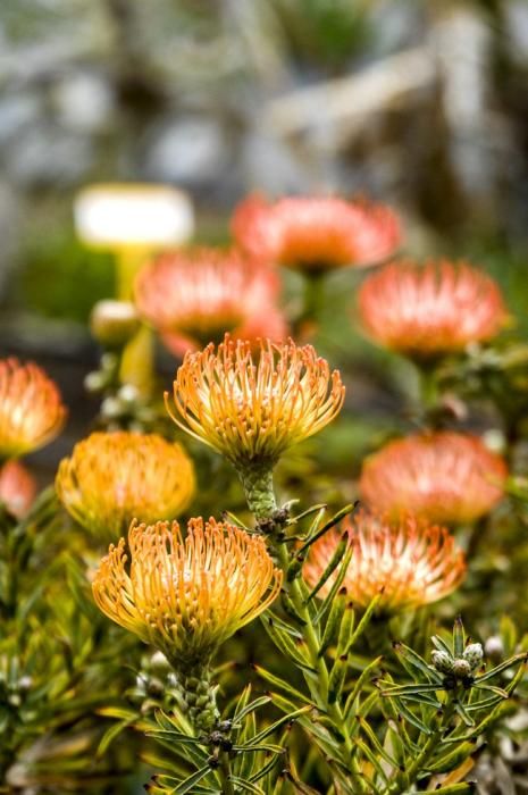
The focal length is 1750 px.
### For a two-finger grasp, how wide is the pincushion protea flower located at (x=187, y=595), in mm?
approximately 92 mm

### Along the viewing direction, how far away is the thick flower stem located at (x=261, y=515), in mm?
approximately 840 mm

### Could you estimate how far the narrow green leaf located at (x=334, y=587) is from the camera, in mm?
approximately 818 mm

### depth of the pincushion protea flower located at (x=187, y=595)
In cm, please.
approximately 78.7 cm

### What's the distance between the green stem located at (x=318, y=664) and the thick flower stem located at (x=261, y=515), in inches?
approximately 3.0 in

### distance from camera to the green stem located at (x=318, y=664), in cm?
approximately 82.4 cm

